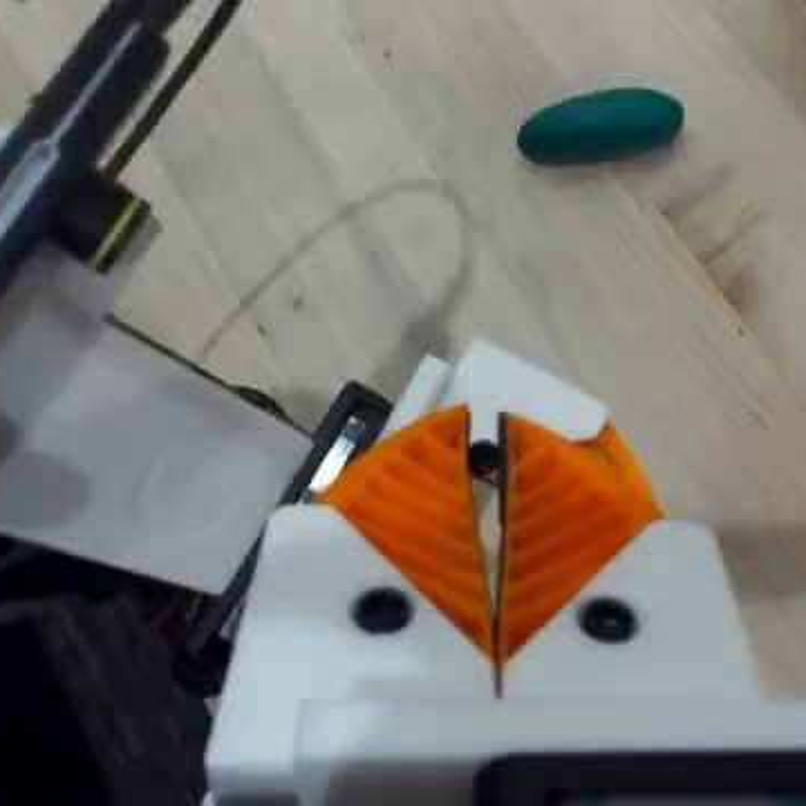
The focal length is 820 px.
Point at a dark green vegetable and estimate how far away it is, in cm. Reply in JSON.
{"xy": [614, 124], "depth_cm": 44.2}
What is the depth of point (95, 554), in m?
0.214
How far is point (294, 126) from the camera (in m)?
0.503
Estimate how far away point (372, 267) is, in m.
0.480
